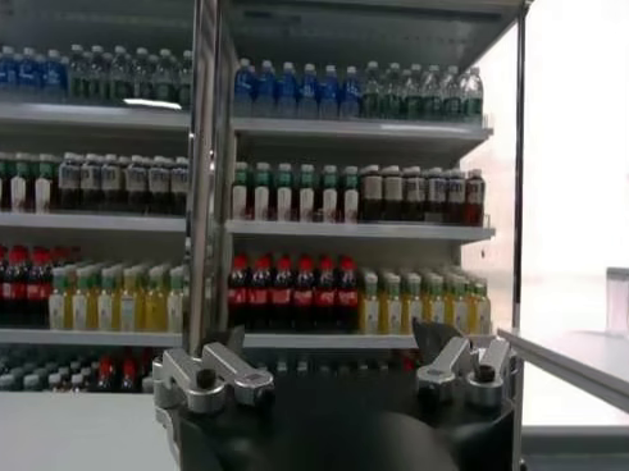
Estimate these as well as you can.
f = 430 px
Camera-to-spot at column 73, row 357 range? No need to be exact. 1.5 m from the camera.
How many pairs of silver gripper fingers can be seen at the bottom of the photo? Two pairs
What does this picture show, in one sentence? It shows a robot's gripper parts in front of shelves stocked with neat rows of bottled drinks.
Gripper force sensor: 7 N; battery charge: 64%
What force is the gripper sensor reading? 7 N
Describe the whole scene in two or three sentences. A tall refrigerated display case holds rows of bottled drinks in different colours, including clear, dark, red-labelled and yellow ones. Metal and black gripper parts reach in from the bottom of the view. A bright white area and part of a pale surface are on the right.
